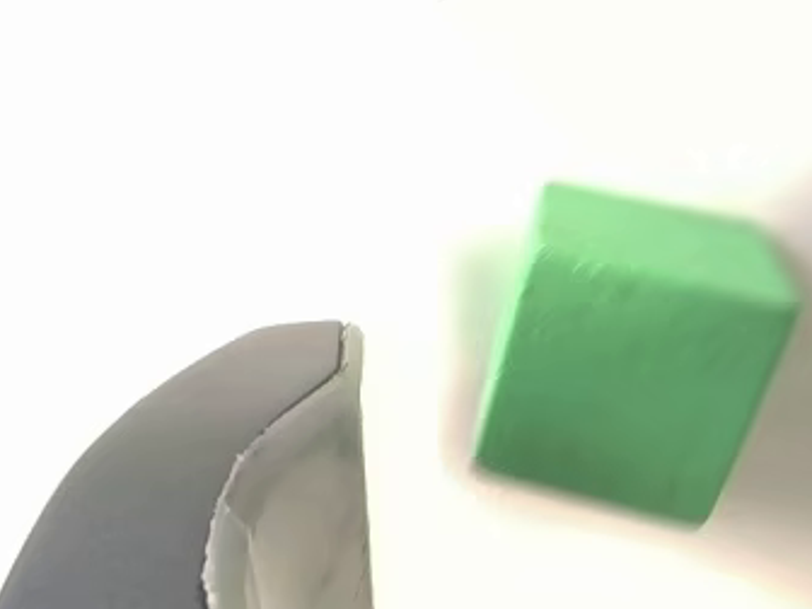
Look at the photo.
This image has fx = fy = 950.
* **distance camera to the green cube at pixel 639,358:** 14.3 centimeters
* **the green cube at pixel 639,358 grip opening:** 3.9 centimeters
